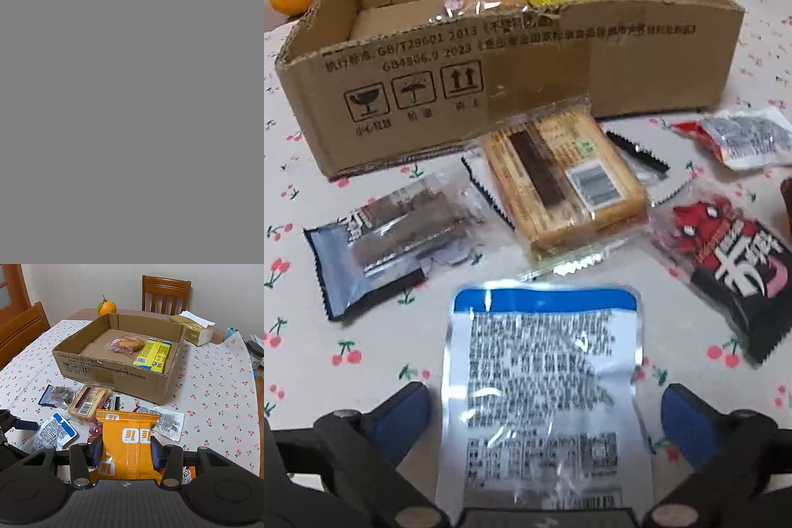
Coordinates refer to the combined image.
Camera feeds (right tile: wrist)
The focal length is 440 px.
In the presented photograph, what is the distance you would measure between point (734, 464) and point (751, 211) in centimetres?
17.3

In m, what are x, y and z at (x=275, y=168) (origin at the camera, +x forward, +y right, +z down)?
(0.241, -0.162, -0.063)

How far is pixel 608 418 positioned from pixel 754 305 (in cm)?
7.3

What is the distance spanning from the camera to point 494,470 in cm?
13.9

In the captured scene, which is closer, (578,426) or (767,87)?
(578,426)

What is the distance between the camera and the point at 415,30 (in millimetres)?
171

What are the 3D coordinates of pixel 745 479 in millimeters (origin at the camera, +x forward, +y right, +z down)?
(65, 39, 39)

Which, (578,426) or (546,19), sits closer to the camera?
(578,426)

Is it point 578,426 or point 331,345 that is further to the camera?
point 331,345

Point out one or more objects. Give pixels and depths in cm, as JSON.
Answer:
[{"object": "silver pouch", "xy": [546, 379], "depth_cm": 15.4}, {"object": "biscuit pack", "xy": [563, 180], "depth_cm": 18.5}, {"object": "dark bar wrapper", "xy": [388, 239], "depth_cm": 18.4}]

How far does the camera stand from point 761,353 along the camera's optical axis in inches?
5.98

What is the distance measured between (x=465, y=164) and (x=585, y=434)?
13.8 centimetres

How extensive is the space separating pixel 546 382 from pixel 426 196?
0.101 m

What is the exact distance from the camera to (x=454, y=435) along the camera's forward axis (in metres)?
0.147

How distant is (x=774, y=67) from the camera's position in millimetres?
306

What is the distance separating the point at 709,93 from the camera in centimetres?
24.3

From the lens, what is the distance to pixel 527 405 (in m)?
0.150

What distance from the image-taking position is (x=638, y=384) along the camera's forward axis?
0.157 meters
